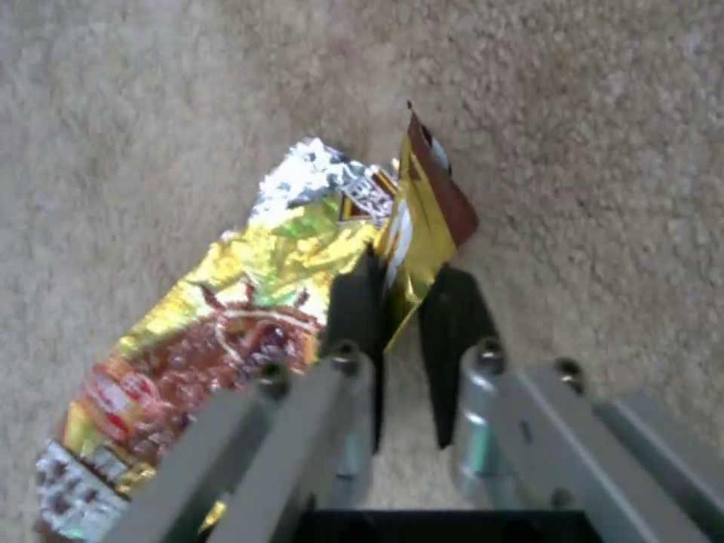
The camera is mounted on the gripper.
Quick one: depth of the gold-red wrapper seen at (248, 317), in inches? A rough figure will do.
5 inches
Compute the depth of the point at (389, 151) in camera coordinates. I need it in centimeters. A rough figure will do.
14 centimeters
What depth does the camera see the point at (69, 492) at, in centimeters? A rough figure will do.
13 centimeters
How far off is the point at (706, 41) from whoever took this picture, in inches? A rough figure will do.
5 inches
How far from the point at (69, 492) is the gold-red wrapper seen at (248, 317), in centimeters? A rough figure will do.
8 centimeters
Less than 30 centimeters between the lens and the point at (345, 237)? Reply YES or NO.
YES
